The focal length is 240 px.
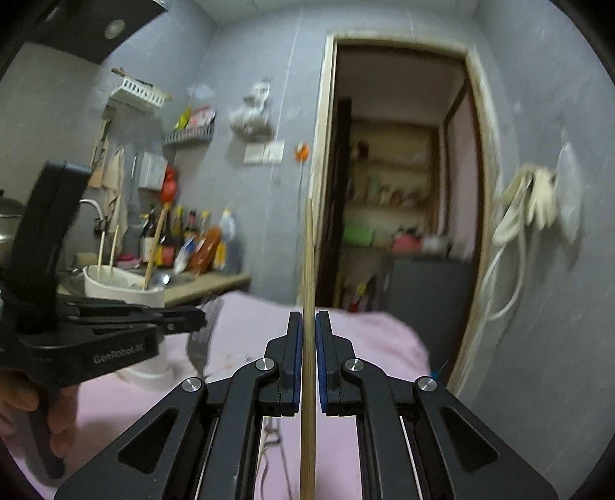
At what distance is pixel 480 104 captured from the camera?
66.0 centimetres

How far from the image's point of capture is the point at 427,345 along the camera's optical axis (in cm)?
112.1

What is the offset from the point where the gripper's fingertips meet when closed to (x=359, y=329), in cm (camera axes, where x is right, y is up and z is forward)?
(10.9, -11.1, 32.6)

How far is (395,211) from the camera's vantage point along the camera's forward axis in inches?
80.09

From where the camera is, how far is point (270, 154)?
2.922 ft

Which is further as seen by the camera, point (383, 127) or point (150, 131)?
point (383, 127)

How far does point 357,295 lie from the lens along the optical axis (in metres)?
1.906

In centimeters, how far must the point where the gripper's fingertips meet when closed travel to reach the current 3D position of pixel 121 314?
14.4

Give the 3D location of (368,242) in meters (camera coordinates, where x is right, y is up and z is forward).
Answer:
(0.534, 0.118, 1.959)

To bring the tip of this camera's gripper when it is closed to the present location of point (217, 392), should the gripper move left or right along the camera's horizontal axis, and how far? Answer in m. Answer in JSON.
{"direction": "left", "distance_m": 0.031}

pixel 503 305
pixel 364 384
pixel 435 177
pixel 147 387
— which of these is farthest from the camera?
pixel 435 177

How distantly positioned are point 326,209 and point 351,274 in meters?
1.289

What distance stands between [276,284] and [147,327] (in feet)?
2.728

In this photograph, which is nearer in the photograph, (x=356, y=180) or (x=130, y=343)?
(x=130, y=343)

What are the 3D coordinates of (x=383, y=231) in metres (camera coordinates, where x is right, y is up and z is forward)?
(0.716, 0.232, 2.065)

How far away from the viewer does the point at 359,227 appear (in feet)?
6.745

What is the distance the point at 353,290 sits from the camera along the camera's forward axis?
2.029 metres

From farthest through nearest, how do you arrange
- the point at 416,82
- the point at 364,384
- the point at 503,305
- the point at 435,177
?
the point at 435,177 > the point at 416,82 > the point at 503,305 > the point at 364,384

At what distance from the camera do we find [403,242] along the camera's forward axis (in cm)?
176.9

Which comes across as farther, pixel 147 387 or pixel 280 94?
pixel 280 94

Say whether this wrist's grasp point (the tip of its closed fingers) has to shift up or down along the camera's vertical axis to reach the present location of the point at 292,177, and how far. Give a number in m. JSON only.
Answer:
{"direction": "up", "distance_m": 0.344}

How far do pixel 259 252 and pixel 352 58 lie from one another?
161.4cm

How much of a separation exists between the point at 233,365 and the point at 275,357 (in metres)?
0.272

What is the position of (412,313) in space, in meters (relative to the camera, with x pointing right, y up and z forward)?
(0.566, -0.299, 1.130)

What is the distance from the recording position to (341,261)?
218.5 centimetres

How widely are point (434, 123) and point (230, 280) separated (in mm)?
2214

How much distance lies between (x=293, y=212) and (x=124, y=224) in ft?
2.329
